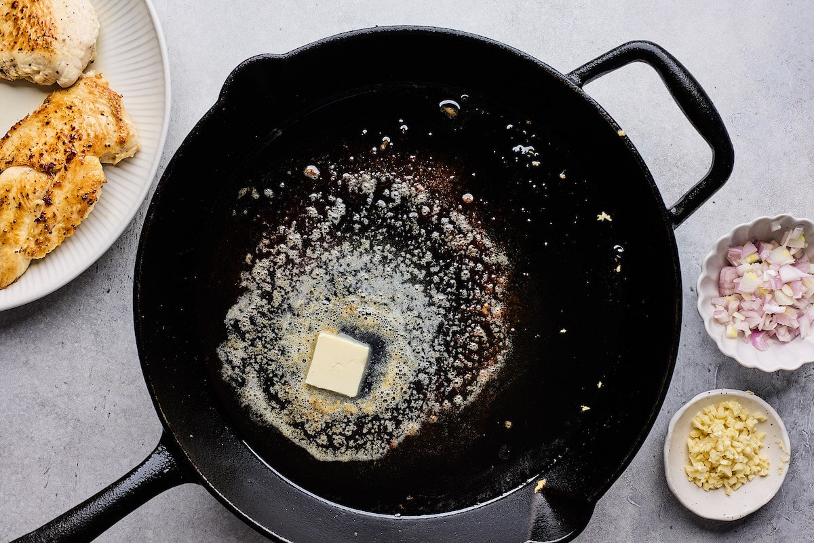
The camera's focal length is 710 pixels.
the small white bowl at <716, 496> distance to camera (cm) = 41.0
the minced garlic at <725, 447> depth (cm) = 39.9
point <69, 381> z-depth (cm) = 42.3
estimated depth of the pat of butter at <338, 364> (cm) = 40.2
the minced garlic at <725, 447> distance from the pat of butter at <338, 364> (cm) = 22.2
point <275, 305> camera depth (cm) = 41.2
